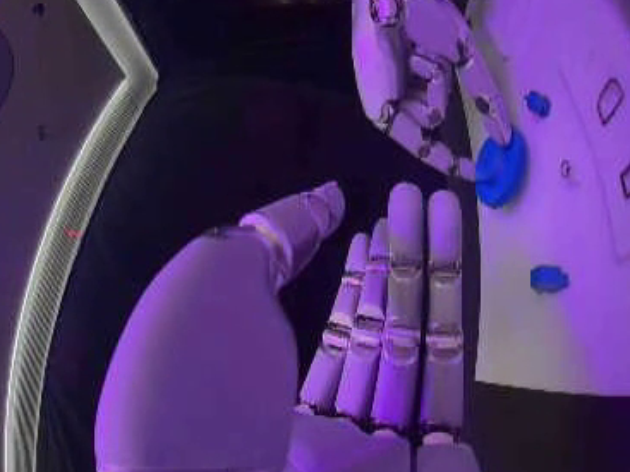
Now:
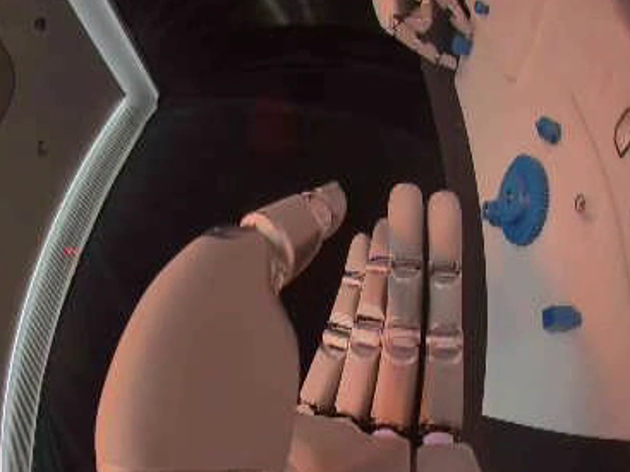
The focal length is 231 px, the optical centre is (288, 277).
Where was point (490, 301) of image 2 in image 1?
[483, 270]
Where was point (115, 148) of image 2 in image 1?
[115, 131]
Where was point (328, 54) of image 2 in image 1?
[330, 35]
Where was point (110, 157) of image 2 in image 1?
[110, 140]
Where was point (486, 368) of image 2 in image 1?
[479, 334]
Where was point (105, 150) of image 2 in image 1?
[105, 133]
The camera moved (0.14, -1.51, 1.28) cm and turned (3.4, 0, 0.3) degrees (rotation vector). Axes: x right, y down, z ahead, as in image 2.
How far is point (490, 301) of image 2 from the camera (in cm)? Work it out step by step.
In image 1: (483, 270)
Lens distortion: too large to triangulate
Depth ≈ 18.8 cm
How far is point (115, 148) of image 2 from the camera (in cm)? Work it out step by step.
In image 1: (115, 131)
Lens distortion: too large to triangulate
Depth ≈ 146.5 cm
